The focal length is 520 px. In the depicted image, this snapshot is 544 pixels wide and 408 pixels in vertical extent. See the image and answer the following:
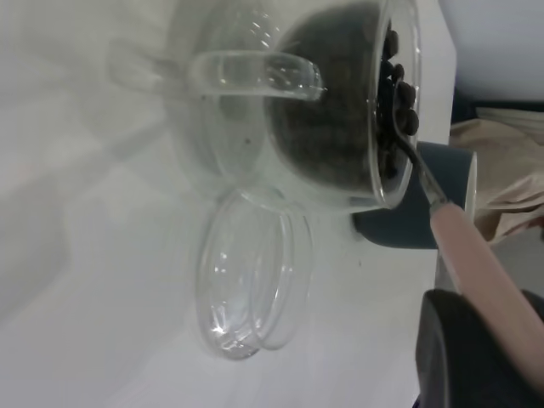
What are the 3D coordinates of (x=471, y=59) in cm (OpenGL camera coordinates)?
(37.0, 28.8, -100.6)

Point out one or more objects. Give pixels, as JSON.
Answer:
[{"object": "pink handle", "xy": [476, 264]}]

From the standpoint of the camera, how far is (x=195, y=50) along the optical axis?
0.734 ft

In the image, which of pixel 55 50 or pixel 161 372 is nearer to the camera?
pixel 55 50

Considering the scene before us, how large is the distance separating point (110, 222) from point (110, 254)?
0.012 m

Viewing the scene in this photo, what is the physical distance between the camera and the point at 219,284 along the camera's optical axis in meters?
0.263

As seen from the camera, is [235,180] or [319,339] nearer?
[235,180]

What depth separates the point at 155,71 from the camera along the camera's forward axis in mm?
204

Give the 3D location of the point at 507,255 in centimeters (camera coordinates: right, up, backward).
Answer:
(71.2, -14.2, -163.3)

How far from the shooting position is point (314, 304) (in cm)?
38.7

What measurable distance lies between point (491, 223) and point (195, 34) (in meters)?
1.196

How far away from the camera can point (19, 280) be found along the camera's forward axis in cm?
16.0

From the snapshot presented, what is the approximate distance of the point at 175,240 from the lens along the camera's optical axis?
0.227 metres

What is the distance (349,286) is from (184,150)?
0.273m

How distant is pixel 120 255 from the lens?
0.651 ft

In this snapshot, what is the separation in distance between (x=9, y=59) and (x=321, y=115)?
102mm

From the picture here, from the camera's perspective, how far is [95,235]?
0.186 meters

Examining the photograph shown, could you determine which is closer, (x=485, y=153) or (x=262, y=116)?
(x=262, y=116)
